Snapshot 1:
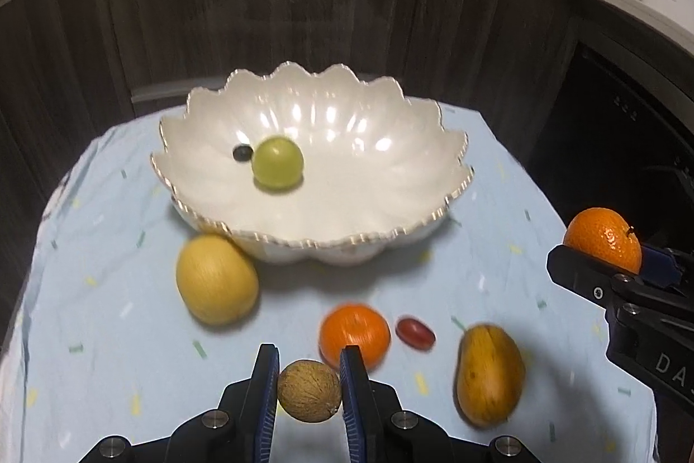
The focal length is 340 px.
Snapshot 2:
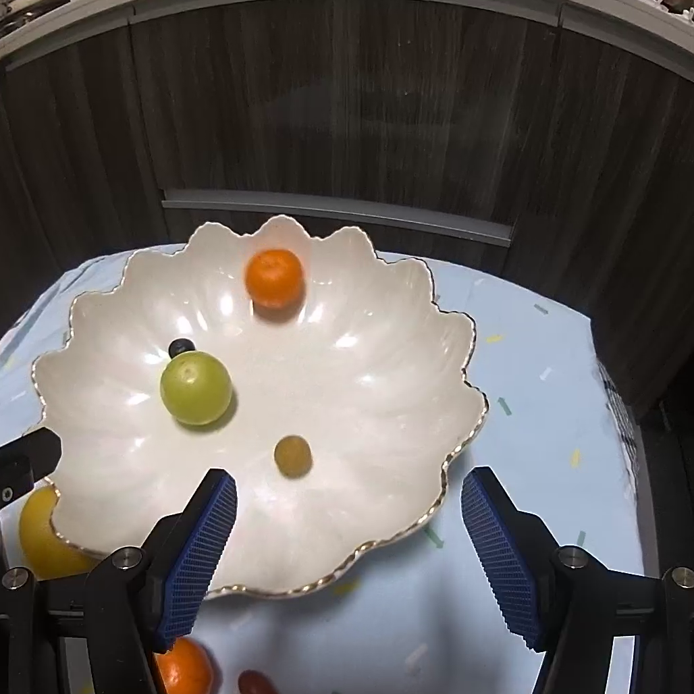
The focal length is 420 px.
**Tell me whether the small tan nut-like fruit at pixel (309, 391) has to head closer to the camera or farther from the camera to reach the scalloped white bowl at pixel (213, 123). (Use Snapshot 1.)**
farther

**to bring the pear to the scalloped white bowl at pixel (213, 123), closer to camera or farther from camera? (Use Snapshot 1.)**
farther

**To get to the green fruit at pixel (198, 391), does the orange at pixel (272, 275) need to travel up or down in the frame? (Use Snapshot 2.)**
down

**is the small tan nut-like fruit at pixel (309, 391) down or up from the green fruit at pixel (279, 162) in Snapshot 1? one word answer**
down

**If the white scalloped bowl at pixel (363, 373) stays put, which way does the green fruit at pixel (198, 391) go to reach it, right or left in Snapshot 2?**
right

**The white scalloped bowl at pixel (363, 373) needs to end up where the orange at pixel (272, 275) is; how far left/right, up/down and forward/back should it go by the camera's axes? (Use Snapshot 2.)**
left: 65 mm, up: 71 mm, back: 1 mm

